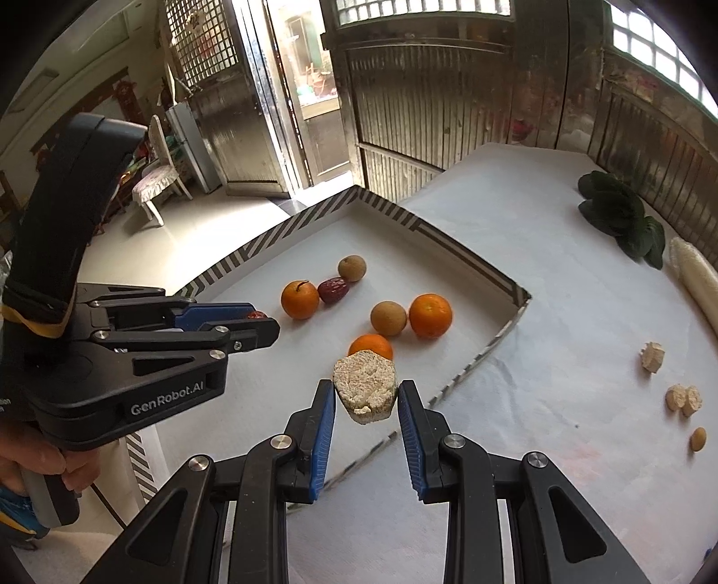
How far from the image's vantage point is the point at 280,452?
0.071 meters

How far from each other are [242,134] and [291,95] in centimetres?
45.6

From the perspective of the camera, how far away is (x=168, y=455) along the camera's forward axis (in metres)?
0.177

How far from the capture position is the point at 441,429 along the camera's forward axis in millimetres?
84

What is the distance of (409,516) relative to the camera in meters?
0.143

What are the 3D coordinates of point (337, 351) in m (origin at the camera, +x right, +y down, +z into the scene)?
(-0.018, 0.025, 0.216)

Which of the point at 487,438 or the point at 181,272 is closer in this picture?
the point at 487,438

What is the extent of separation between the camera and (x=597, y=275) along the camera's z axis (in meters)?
0.223

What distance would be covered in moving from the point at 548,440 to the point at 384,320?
0.156 m

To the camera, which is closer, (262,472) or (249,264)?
(262,472)

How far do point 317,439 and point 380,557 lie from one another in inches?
5.03

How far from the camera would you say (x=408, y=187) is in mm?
928

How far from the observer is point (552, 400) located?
16.8 centimetres

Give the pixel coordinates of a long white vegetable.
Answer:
(700,283)

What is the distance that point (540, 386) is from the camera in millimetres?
176

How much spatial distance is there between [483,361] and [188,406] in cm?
19.2

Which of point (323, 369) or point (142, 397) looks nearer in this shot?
point (142, 397)

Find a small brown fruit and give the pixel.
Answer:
(698, 439)

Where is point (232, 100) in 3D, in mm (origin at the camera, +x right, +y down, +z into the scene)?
(-857, -1452, 1259)
